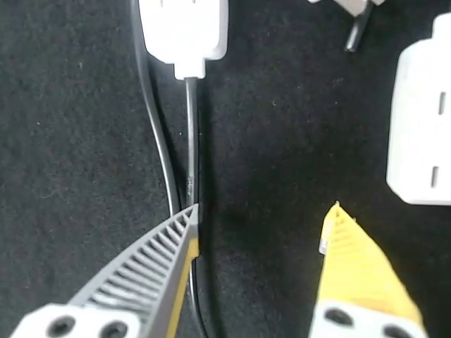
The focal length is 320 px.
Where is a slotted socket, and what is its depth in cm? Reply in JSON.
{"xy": [423, 127], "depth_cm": 10.0}
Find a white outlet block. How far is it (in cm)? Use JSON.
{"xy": [184, 27], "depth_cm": 11.1}
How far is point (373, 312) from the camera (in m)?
0.073
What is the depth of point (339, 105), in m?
0.118
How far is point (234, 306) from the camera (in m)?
0.133
